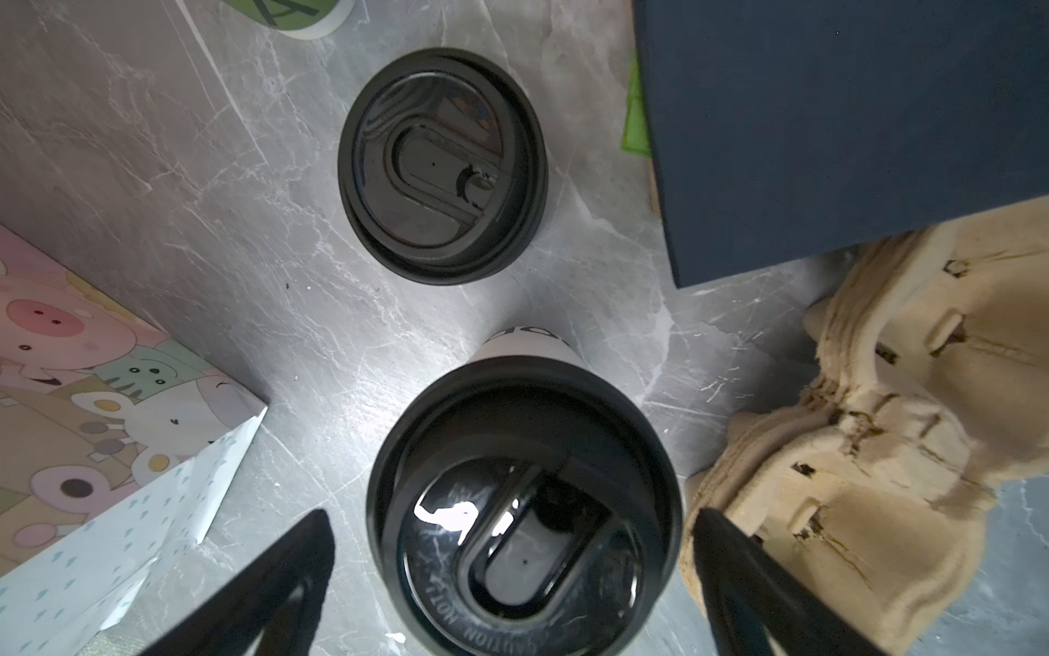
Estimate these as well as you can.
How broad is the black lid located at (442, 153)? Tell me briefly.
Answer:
Probably around 0.082 m.
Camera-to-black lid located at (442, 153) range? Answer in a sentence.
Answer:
It's about 0.139 m away.
